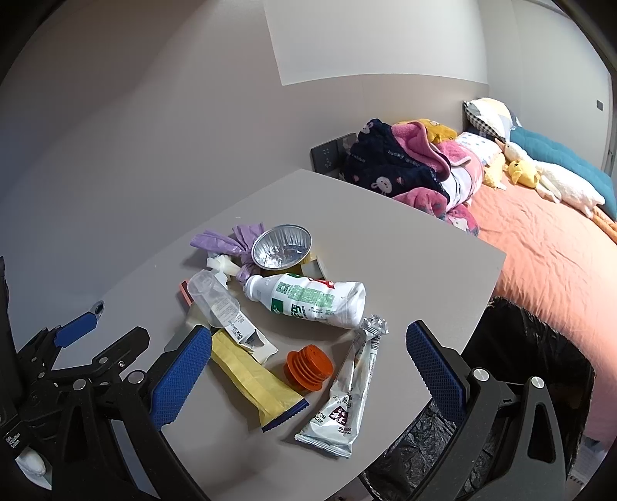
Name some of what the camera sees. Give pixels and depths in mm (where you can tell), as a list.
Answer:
- black trash bag (536, 339)
- table (405, 239): 326 mm
- silver wrapper (344, 397): 183 mm

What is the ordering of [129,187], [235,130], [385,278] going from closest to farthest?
[385,278], [129,187], [235,130]

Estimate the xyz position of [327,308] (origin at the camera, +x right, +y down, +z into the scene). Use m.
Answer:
(0.017, 0.047, 0.221)

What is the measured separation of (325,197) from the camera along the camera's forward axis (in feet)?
1.452

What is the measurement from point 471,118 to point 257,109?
1563 mm

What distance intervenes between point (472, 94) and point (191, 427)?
7.321 feet

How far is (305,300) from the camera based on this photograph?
0.763 ft

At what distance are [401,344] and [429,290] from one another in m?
0.081

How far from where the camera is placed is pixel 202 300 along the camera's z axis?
0.889 ft

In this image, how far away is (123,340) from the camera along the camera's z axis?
114mm

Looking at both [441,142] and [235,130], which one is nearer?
[235,130]

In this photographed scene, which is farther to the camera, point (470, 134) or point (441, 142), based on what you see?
point (470, 134)

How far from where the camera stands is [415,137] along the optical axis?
470 millimetres

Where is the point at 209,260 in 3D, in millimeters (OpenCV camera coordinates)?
(-136, 1, 301)

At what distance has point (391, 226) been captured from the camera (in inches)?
13.86

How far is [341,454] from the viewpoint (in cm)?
14.4

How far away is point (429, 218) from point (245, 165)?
0.380 m

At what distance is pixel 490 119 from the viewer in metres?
1.021
